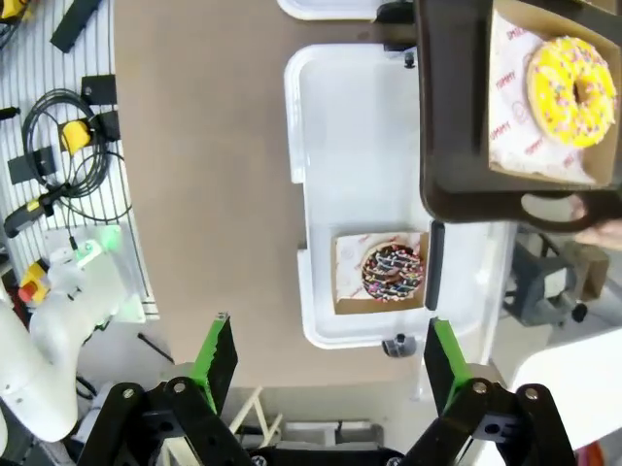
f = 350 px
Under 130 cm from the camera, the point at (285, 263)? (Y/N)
Y
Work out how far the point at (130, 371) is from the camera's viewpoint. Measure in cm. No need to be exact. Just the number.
175
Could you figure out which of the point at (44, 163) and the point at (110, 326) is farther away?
point at (110, 326)
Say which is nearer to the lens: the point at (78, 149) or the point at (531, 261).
point at (78, 149)
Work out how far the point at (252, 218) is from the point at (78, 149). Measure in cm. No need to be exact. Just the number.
40
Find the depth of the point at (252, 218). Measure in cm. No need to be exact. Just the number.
51
